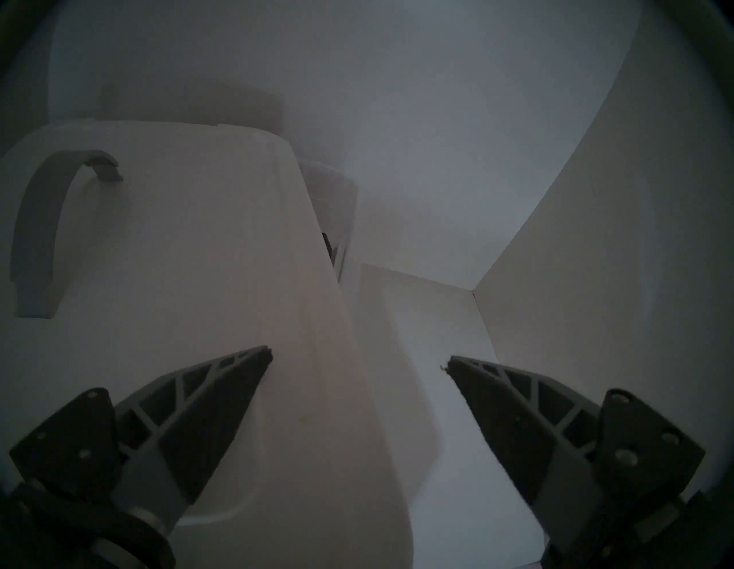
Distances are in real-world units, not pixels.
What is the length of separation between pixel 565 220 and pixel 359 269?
0.38 m

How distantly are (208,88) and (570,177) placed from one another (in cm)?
60.2

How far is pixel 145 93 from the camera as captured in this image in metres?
0.37

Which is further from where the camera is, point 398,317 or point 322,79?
point 398,317

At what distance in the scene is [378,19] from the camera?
31.6 centimetres

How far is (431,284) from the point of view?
2.036ft

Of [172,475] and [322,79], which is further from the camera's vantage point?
[322,79]

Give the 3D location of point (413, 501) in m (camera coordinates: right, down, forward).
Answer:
(0.059, 0.257, 0.294)

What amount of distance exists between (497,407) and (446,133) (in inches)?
17.51

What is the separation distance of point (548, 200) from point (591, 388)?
0.32 m

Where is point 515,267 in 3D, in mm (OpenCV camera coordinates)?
(299, -28, 528)

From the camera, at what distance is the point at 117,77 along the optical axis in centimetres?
34.0

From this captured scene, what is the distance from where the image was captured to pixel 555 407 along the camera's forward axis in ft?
0.23

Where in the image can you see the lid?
(199, 246)

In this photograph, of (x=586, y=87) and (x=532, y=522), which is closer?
(x=532, y=522)

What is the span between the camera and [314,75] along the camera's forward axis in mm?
369

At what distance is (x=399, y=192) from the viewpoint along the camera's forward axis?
19.40 inches

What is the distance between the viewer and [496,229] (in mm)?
536
